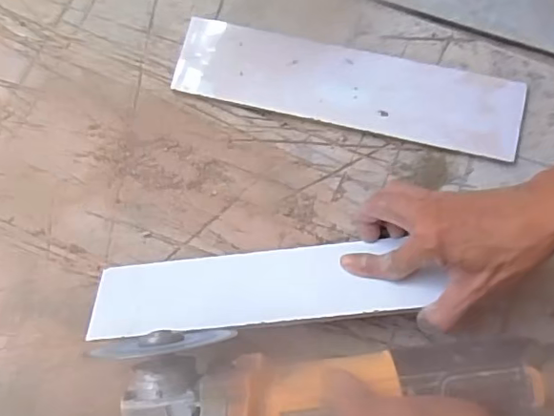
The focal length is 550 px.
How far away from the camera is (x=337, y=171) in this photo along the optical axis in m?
0.47

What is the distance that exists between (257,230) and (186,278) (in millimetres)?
72

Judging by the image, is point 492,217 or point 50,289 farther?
point 50,289

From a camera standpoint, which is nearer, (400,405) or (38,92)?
(400,405)

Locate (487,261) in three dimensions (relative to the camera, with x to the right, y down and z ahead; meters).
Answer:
(0.140, 0.036, 0.364)

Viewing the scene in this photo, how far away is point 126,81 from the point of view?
1.602ft

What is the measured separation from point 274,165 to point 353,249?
9.9cm

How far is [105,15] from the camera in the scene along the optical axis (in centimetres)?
50.1

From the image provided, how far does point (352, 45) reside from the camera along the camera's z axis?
1.587 feet

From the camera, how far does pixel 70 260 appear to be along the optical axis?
1.493ft

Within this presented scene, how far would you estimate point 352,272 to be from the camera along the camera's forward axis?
418 mm

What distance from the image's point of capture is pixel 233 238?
458 mm

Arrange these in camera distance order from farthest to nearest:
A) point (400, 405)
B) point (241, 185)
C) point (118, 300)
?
point (241, 185) > point (118, 300) > point (400, 405)

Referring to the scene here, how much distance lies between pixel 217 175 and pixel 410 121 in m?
0.17

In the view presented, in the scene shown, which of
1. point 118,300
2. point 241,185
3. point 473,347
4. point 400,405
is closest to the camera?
point 400,405

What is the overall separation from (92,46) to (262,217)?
0.22 meters

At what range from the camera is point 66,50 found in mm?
496

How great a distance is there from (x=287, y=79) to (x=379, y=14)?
0.11 metres

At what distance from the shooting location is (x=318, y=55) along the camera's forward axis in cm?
48.0

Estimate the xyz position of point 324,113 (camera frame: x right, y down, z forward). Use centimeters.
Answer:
(4.1, -8.1, 46.9)

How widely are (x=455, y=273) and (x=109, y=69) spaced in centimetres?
34.2

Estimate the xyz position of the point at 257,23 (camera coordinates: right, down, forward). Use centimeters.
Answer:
(-1.8, -16.9, 50.2)

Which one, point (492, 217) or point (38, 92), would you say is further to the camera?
point (38, 92)
